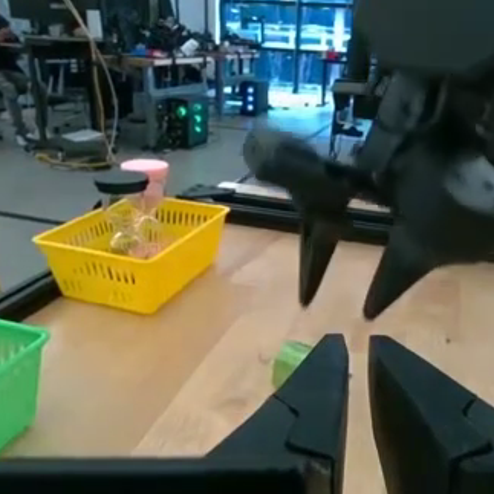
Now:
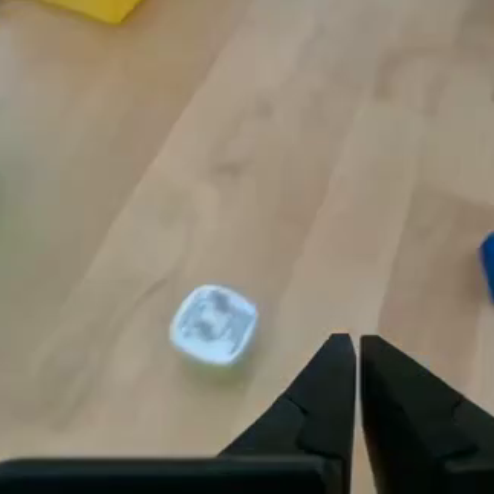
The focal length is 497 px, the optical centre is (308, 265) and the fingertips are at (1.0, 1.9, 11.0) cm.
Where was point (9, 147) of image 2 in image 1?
[57, 395]
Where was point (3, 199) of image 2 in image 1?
[48, 430]
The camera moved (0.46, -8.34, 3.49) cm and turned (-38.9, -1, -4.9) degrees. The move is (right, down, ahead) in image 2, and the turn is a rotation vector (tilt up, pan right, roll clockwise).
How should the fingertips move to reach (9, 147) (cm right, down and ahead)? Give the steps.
Same point in image 1: (57, 395)
Lens distortion: small
With the camera's turn undone = (57, 395) rotated by (38.9, 1, 4.9) degrees = (54, 17)
Parallax in y = 17 − 147 = -130 px
Pixels from centre = 17 − 265 = -248 px
Depth = (focal length × move down − pixels from centre × move ahead) ÷ parallax = (497 × (-8.34) − (-248) × 3.49) ÷ (-130) = (-4144.98 − (-865.52)) ÷ (-130) = -3279.46 ÷ (-130) = 25.2 cm
Right of the camera = (x − centre x) × depth ÷ focal length = (9 − 308) × 25.2 ÷ 497 = -15.2 cm
Down from the camera = (y − centre y) × depth ÷ focal length = (147 − 265) × 25.2 ÷ 497 = -6.0 cm
Offset = (right, down, depth) − fingertips = (-15.2, -6.0, 25.2) − (1.0, 1.9, 11.0) = (-16.2, -7.9, 14.2) cm
Between the fingers? no
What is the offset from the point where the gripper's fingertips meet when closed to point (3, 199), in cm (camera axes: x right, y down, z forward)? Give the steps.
Same point in image 1: (48, 430)
Lens distortion: small
With the camera's turn undone = (48, 430) rotated by (38.9, 1, 4.9) degrees = (54, 55)
Parallax in y = 55 − 199 = -144 px
Pixels from centre = 55 − 265 = -210 px
Depth = (focal length × move down − pixels from centre × move ahead) ÷ parallax = (497 × (-8.34) − (-210) × 3.49) ÷ (-144) = (-4144.98 − (-732.9)) ÷ (-144) = -3412.08 ÷ (-144) = 23.7 cm
Right of the camera ≈ -14.7 cm
Down from the camera ≈ -3.2 cm
Offset = (right, down, depth) − fingertips = (-14.7, -3.2, 23.7) − (1.0, 1.9, 11.0) = (-15.7, -5.1, 12.7) cm
Between the fingers? no
